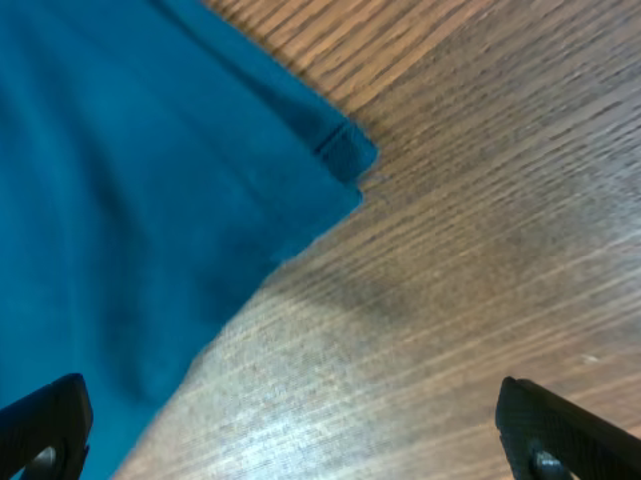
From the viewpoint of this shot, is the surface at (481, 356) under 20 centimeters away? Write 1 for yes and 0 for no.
1
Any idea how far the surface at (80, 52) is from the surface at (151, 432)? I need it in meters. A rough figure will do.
Around 0.13 meters, point to point.
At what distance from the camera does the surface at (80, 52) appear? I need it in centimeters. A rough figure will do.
11 centimeters.
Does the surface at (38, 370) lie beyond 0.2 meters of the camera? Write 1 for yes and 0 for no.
0
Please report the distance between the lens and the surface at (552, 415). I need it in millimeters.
Its depth is about 78 millimeters.
